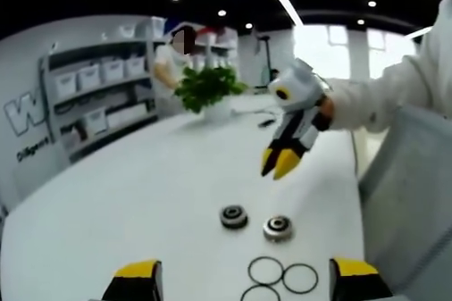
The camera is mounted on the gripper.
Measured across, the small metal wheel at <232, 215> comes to 1.7 inches.
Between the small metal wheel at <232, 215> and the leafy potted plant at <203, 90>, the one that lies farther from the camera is the leafy potted plant.
